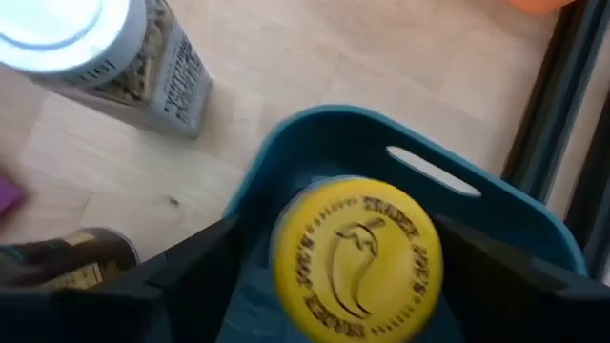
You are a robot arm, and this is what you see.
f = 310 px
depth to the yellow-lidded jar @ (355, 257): 84 mm.
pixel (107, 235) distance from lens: 175 mm.
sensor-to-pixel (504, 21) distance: 218 mm.
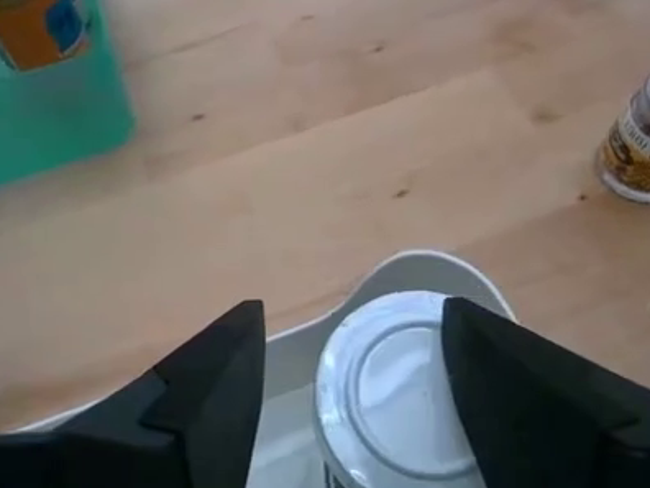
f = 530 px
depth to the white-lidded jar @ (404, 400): 109 mm.
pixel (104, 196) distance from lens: 260 mm.
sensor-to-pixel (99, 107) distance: 257 mm.
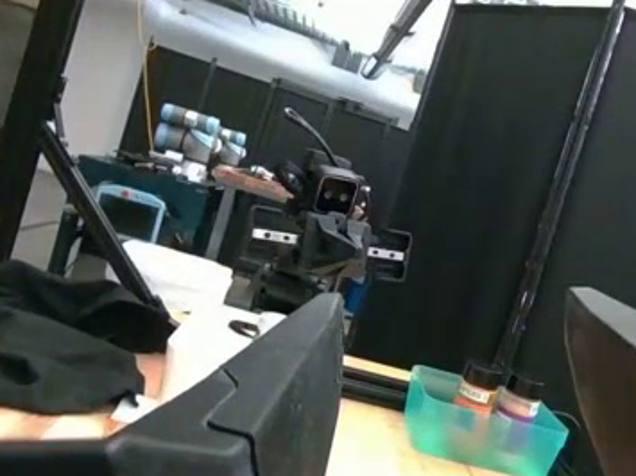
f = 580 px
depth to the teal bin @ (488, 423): 665 mm.
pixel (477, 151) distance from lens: 1605 mm.
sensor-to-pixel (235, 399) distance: 67 mm.
